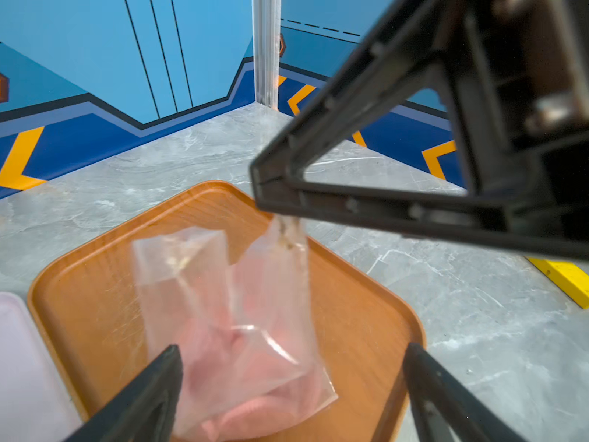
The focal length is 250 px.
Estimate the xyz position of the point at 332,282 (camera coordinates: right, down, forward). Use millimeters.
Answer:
(39, 59, 257)

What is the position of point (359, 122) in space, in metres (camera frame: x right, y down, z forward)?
(0.020, -0.028, 0.076)

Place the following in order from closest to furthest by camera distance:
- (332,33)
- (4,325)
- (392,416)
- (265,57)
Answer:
(392,416), (4,325), (332,33), (265,57)

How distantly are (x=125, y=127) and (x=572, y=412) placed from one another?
0.62 m

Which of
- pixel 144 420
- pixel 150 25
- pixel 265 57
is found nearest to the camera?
pixel 144 420

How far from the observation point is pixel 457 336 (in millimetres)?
232

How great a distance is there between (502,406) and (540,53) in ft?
0.84

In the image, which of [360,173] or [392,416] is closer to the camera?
[392,416]

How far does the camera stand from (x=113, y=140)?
16.01 inches

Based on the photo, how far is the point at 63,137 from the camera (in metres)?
0.35

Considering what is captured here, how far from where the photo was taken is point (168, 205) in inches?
12.11

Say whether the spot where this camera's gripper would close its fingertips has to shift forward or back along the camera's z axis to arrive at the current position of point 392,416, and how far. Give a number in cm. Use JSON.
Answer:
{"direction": "forward", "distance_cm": 8.5}

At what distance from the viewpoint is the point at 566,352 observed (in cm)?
23.0

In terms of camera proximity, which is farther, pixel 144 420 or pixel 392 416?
pixel 392 416

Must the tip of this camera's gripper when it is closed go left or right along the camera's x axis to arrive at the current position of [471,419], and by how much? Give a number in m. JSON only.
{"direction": "right", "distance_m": 0.042}

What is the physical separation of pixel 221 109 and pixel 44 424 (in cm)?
53.1

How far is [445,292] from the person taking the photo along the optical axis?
264 millimetres

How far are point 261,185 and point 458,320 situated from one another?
25.9cm

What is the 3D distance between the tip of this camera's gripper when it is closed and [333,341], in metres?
0.14

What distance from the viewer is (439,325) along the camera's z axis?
23.9 cm

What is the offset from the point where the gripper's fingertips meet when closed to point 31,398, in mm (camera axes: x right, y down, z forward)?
(-184, 68, 79)

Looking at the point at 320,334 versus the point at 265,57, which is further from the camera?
the point at 265,57

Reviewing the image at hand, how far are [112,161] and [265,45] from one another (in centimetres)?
38.6

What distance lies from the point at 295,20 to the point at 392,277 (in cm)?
50.9

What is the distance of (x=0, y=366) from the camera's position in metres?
0.19

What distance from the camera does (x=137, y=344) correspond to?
0.20 m

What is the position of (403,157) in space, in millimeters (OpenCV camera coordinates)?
(221, -121, 500)
